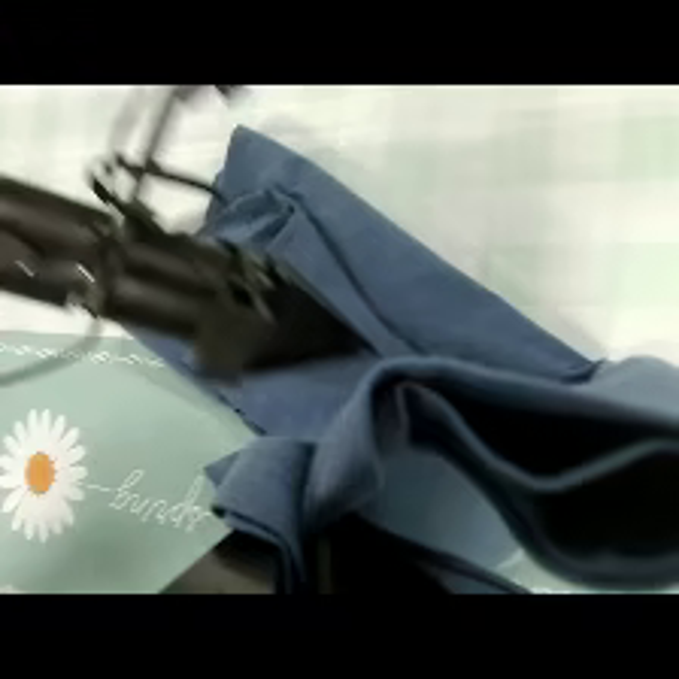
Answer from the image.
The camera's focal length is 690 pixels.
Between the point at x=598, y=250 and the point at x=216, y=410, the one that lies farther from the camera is the point at x=216, y=410.
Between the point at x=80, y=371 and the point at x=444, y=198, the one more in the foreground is the point at x=444, y=198.
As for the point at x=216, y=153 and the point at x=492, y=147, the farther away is the point at x=216, y=153.
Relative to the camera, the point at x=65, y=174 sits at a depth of 0.674 m.
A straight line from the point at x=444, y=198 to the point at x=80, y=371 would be 0.365 m long.
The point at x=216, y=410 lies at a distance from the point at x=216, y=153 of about 0.219 m.
